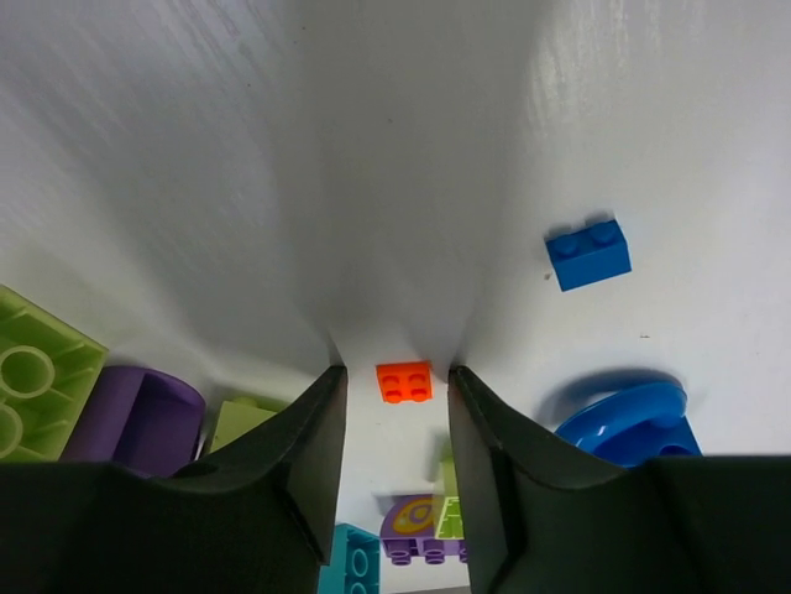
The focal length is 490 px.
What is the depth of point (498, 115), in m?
0.086
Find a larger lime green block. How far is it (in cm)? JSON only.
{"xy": [51, 364], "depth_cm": 12.4}
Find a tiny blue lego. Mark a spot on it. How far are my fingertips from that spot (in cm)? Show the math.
Where the fingertips would meet: at (395, 373), depth ≈ 14.9 cm
Tiny blue lego: at (586, 256), depth ≈ 10.4 cm
Ahead = object depth - fingertip depth = 10.4 - 14.9 = -4.5 cm
Right of the fingertips ≈ 4.2 cm
Down from the fingertips ≈ -3.1 cm
Straight-line distance = √(ahead² + right² + down²) = √((-4.5)² + 4.2² + (-3.1)²) = 6.9 cm
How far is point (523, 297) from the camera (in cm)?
12.3
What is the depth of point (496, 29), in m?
0.075
